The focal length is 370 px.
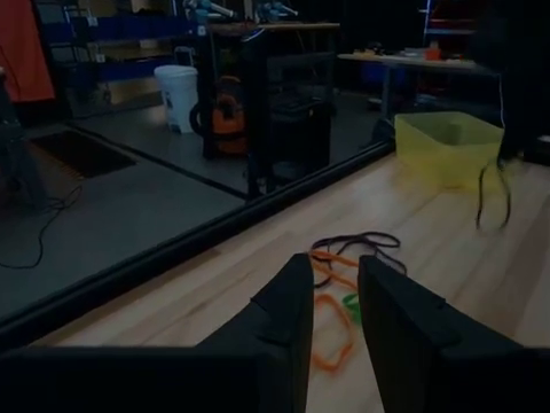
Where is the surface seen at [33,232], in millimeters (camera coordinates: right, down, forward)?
(-1331, 144, 2158)

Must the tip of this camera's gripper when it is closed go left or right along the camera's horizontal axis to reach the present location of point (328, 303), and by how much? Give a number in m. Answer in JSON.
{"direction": "right", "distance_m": 0.025}

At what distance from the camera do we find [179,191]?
2.56m

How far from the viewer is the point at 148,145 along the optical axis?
3.50 meters

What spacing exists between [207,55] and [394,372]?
11.817ft

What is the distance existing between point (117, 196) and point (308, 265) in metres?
2.63

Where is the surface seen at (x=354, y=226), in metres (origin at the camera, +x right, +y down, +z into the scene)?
(0.091, 0.023, 0.418)

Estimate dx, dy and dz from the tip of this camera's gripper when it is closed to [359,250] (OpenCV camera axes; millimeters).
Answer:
(67, 25, 266)

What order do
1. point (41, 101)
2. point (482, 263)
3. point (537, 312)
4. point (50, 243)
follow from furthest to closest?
point (41, 101)
point (50, 243)
point (482, 263)
point (537, 312)

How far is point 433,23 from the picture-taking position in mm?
2941

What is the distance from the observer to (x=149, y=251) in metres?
0.36

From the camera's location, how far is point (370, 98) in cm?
382.0

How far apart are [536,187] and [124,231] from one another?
6.635 ft

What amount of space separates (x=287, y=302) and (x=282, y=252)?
1.002 feet

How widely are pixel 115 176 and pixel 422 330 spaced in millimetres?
3055

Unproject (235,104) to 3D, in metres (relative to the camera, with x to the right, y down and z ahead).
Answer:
(-0.291, -0.759, 2.823)

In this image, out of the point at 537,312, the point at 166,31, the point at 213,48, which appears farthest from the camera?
the point at 166,31

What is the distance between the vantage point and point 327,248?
0.38 meters

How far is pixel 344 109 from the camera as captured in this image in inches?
161.12

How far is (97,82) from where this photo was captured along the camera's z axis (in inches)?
165.64

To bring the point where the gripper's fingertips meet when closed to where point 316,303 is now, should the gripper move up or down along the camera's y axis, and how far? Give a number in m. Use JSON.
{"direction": "down", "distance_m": 0.061}

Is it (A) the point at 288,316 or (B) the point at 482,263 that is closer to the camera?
(A) the point at 288,316

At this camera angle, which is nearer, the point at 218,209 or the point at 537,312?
the point at 537,312

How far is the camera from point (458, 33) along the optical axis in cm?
281.3

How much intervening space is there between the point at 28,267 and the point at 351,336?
2001 millimetres

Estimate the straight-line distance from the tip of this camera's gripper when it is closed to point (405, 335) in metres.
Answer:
0.04

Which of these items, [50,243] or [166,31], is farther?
[166,31]
